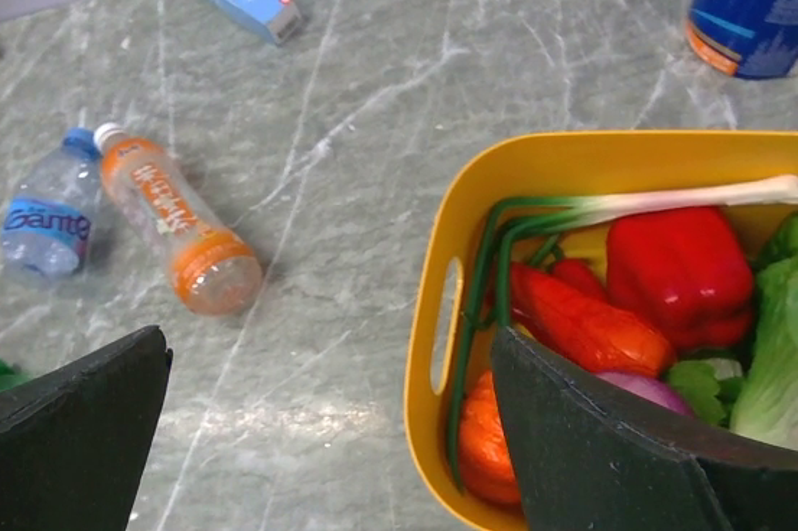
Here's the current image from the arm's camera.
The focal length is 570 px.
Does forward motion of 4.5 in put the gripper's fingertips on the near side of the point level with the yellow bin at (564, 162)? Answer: Yes
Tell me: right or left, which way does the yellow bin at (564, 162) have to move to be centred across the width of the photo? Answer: left
